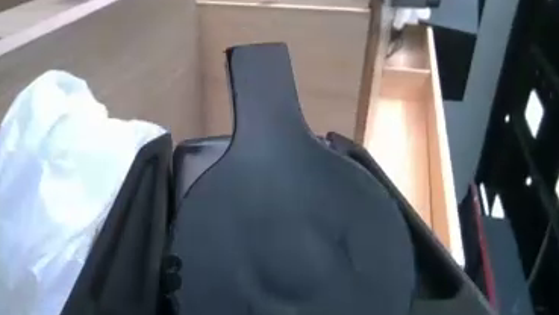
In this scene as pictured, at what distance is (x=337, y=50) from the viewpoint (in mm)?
754

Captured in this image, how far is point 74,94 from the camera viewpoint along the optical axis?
0.381 meters

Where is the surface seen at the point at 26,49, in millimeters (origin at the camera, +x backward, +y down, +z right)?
(-380, -88, -204)

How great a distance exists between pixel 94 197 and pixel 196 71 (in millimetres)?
451

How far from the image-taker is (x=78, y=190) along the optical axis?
0.345 meters

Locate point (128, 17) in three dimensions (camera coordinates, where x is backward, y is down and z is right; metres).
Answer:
(-0.537, -0.155, -0.167)

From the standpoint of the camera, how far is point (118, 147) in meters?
0.375

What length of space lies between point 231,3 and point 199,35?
67 millimetres

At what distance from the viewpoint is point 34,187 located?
335 mm

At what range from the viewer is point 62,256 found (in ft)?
1.076

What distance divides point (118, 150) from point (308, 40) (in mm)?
450

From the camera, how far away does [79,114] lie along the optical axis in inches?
14.49

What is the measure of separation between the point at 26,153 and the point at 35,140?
0.012 m

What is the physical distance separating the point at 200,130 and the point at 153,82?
0.670 feet

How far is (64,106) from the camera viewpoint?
0.358m

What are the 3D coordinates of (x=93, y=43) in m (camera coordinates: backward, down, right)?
(-0.474, -0.114, -0.184)

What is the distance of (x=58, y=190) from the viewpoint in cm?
34.1

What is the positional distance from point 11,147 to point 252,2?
500mm
